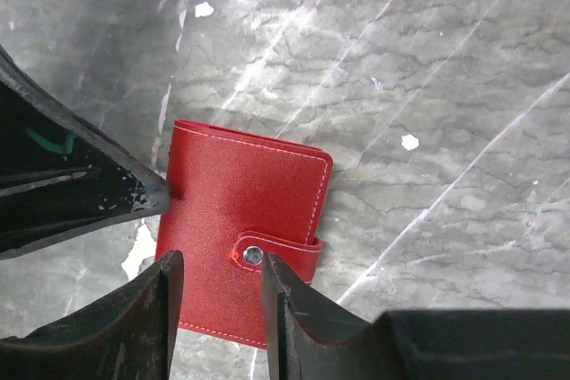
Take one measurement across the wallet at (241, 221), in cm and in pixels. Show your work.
Actual size ~ 10.5 cm
Edge pixels: (222, 337), (256, 134)
Apparent size = sqrt((256 - 222)**2 + (337 - 134)**2) = 206 px
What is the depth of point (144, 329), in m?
0.097
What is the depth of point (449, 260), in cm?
18.4
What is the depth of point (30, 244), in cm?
14.3
